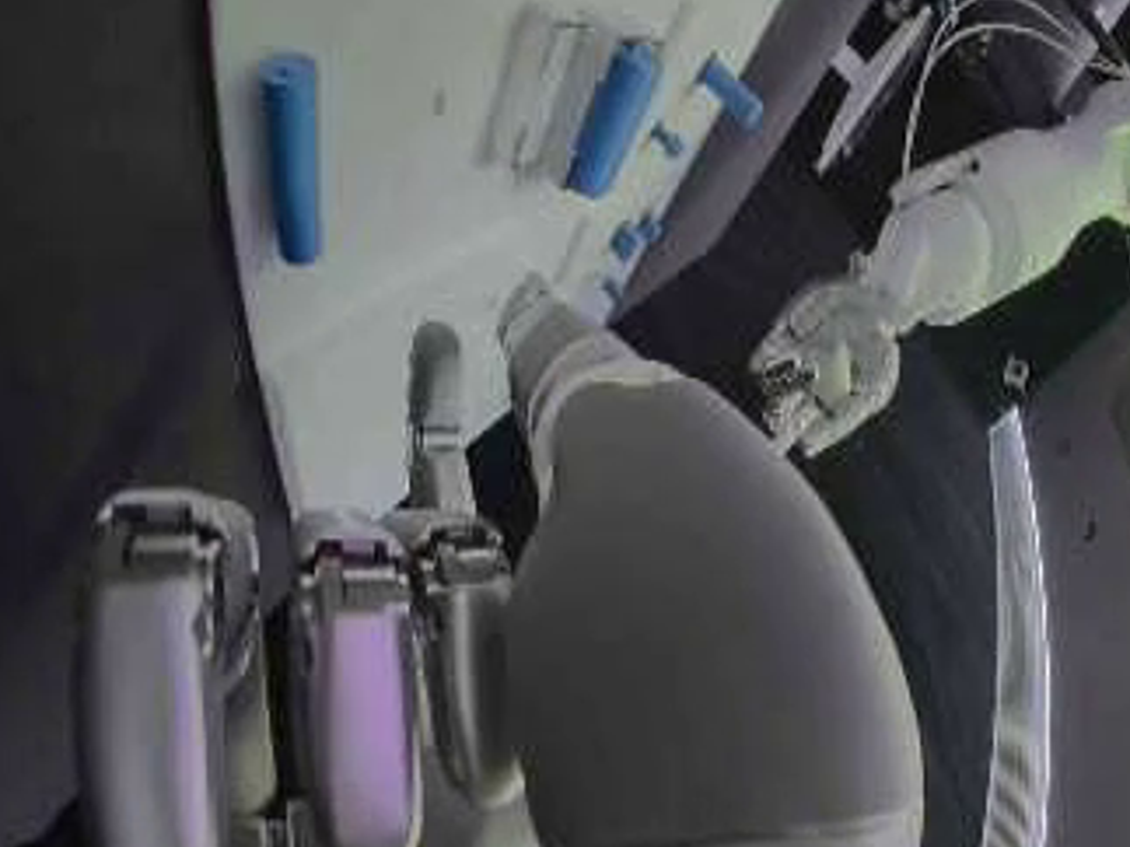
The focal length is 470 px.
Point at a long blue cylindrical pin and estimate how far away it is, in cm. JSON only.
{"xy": [292, 78], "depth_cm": 9.0}
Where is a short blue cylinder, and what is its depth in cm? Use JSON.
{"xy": [739, 99], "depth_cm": 24.2}
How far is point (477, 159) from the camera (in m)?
0.185
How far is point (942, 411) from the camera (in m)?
1.730
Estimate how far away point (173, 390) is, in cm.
13.7
